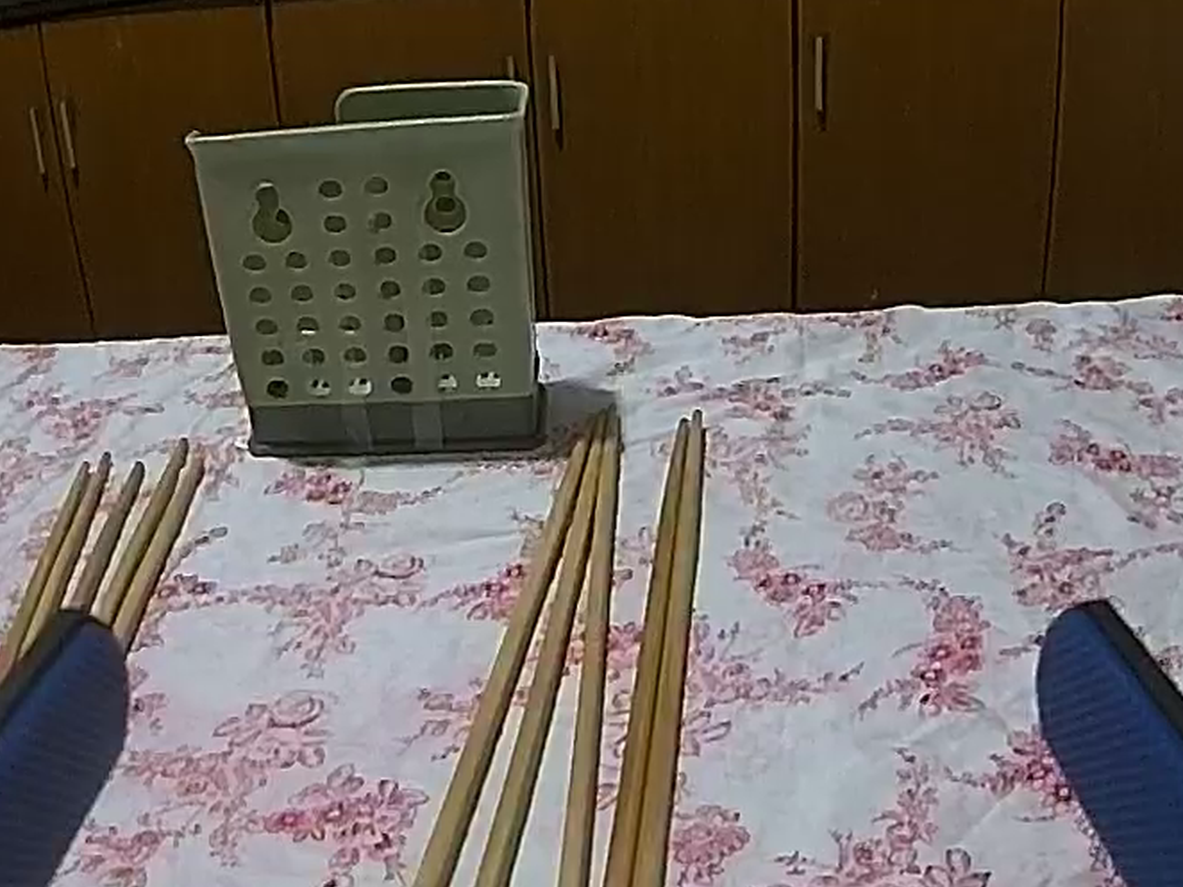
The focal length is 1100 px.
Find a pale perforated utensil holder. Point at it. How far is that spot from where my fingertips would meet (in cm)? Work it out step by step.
Where the fingertips would meet: pixel (596, 618), depth ≈ 12.9 cm
Pale perforated utensil holder: pixel (372, 251), depth ≈ 43.0 cm
Ahead = object depth − fingertip depth = 43.0 − 12.9 = 30.1 cm
Right of the fingertips ≈ -8.6 cm
Down from the fingertips ≈ -6.2 cm
Total distance = √(ahead² + right² + down²) = √(30.1² + (-8.6)² + (-6.2)²) = 31.9 cm
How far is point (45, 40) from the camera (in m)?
1.526
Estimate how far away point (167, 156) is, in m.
1.599
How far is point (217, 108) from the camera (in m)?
1.573
